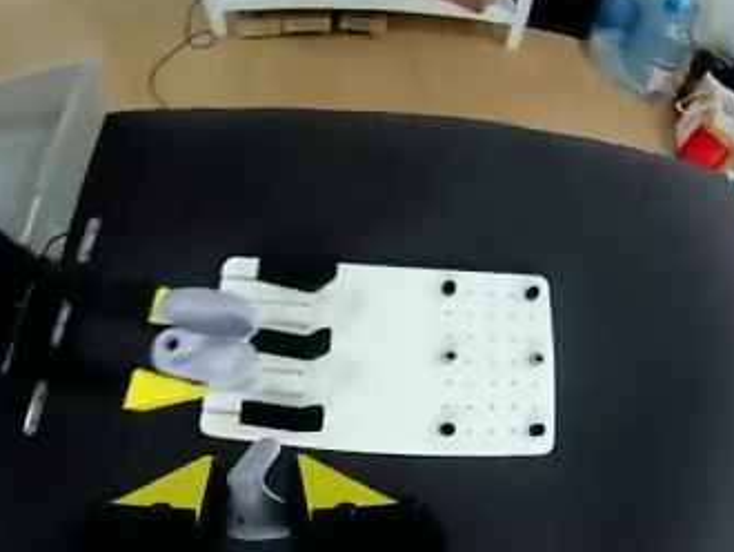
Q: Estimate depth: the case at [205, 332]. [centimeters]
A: 20.6 centimetres.
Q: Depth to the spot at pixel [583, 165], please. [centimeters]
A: 47.8 centimetres.
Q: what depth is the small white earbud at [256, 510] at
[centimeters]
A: 9.0 centimetres.
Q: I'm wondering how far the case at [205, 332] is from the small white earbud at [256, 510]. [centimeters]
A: 12.9 centimetres.
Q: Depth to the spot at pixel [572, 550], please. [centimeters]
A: 32.8 centimetres.
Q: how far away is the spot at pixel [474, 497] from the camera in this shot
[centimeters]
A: 34.5 centimetres.
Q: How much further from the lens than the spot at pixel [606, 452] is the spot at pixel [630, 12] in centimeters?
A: 105.4 centimetres.
